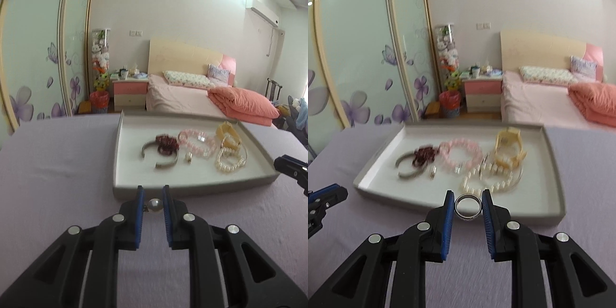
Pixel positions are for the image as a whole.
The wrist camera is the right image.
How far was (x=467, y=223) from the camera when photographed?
0.202 metres

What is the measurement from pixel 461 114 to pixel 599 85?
159.7cm

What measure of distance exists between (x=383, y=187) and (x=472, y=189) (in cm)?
16.1

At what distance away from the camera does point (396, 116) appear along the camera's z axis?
4.365 ft

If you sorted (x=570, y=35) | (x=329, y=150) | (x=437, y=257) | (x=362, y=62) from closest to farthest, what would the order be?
(x=437, y=257) < (x=329, y=150) < (x=362, y=62) < (x=570, y=35)

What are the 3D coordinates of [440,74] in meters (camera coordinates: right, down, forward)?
(-0.295, -1.088, 2.022)

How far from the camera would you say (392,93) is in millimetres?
1226

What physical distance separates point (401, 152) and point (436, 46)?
78.81 inches

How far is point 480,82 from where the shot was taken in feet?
5.737

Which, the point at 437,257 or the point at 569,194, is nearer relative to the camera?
the point at 437,257

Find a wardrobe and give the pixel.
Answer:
(337, 75)

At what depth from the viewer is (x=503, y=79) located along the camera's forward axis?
1.679 metres

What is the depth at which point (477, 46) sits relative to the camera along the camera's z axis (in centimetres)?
175.4

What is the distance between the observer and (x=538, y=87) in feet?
4.552

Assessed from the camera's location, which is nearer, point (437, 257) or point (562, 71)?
point (437, 257)

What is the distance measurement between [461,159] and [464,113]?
1.822 m

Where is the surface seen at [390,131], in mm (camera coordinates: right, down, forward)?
(-198, -61, 419)

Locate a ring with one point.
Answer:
(467,208)

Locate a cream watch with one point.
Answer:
(508,146)

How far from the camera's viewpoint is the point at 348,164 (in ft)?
1.100
